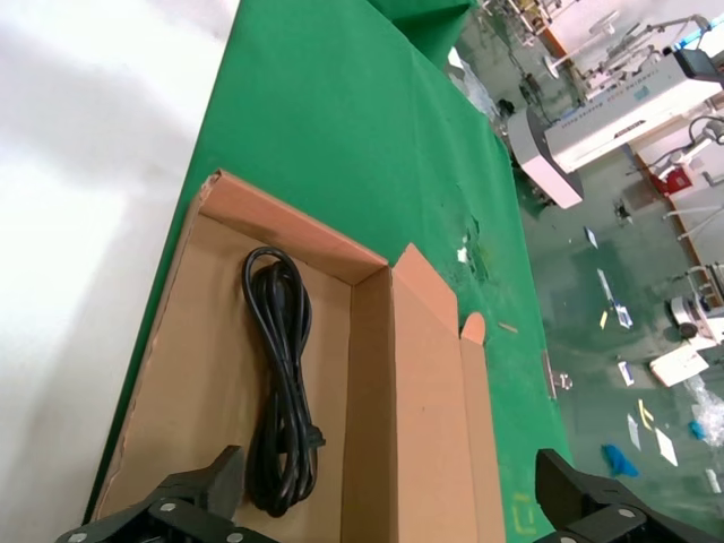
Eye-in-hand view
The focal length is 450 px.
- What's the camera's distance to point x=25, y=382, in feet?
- 0.8 feet
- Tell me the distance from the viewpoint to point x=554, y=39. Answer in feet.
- 18.5 feet
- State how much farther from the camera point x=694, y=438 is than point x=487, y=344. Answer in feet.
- 9.6 feet
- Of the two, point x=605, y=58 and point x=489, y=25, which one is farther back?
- Point x=605, y=58
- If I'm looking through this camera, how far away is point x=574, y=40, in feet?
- 18.5 feet
